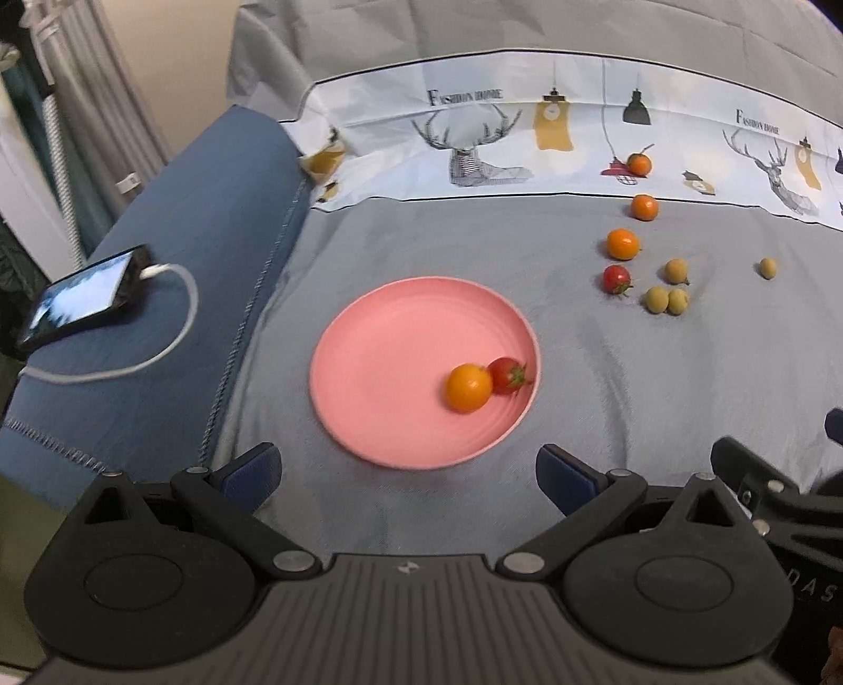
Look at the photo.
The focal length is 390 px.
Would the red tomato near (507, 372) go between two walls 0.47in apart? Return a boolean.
false
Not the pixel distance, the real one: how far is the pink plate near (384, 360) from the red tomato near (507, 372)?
4.5in
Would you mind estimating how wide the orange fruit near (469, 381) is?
1.5in
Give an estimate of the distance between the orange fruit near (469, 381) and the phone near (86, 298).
12.9in
